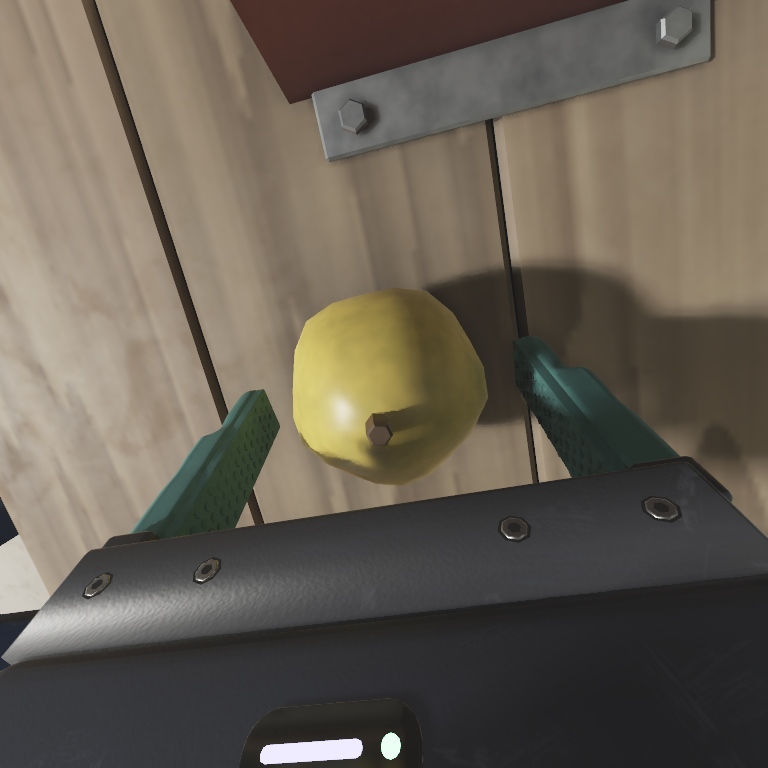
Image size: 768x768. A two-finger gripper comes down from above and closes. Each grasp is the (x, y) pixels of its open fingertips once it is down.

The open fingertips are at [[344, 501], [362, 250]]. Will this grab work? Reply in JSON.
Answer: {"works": true}

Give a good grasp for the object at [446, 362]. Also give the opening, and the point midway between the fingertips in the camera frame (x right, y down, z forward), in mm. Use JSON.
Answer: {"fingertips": [[381, 496], [395, 264]], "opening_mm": 78, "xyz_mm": [1, 2, 121]}

